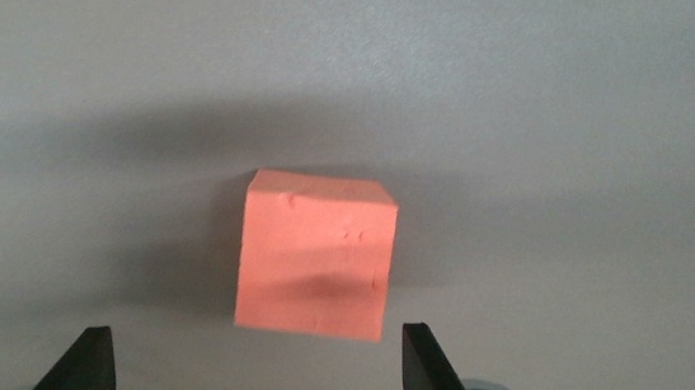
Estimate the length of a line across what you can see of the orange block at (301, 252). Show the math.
Physical size ≈ 6.1 cm
Opposite edges: (243, 246), (390, 262)
Size in pixels = √((390 - 243)² + (262 - 246)²) = 148 px
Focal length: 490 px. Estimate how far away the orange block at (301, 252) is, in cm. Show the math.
Depth = focal length · physical size / size in pixels = 490 · 6.1 / 148 = 20.2 cm
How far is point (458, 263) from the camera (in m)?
0.261
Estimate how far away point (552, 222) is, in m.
0.258
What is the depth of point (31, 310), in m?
0.268
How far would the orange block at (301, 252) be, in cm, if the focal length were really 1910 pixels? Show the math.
Depth = focal length · physical size / size in pixels = 1910 · 6.1 / 148 = 78.7 cm
